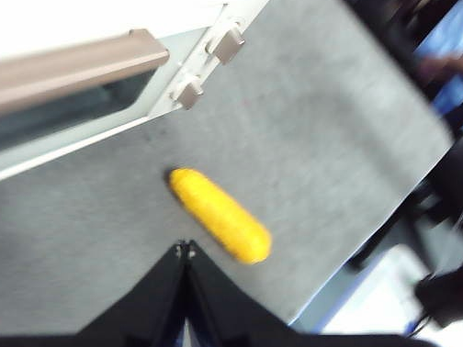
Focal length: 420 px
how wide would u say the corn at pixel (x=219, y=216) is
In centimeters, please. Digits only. 4.5
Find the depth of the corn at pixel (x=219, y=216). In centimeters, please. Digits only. 44.2
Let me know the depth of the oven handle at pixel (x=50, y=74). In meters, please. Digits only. 0.220
